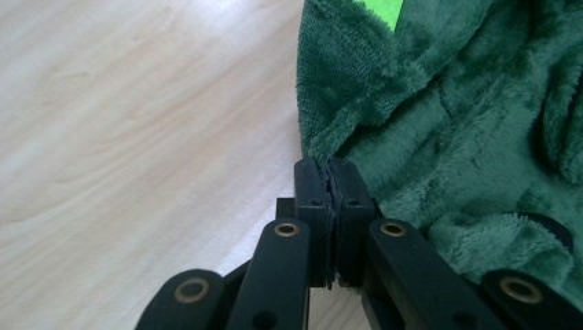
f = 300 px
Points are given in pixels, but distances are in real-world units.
The vector from point [307, 81] to point [318, 91] has a length of 0.5 cm.
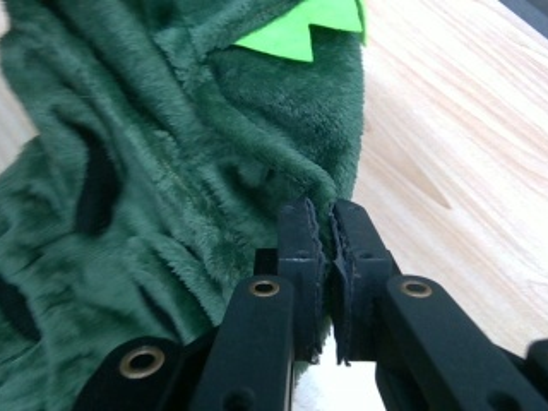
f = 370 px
The vector from point [69, 84] to point [403, 348] has a length of 12.7 cm.
